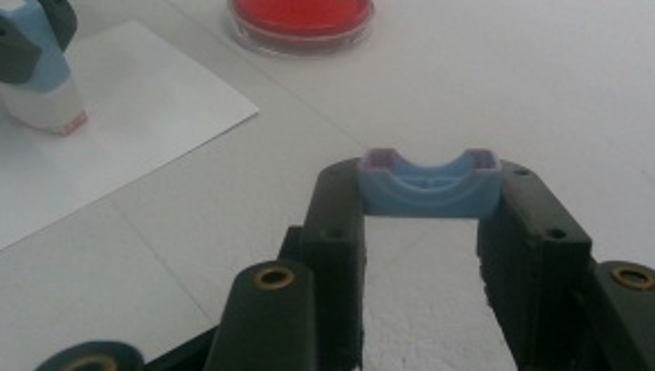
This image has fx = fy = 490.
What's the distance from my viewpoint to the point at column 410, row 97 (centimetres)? Roughly 23.5 centimetres from the viewpoint.
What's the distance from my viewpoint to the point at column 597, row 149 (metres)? About 0.215 metres from the camera.
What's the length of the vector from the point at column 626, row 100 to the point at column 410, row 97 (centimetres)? Approximately 11.9 centimetres.
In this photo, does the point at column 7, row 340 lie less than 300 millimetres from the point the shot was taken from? yes
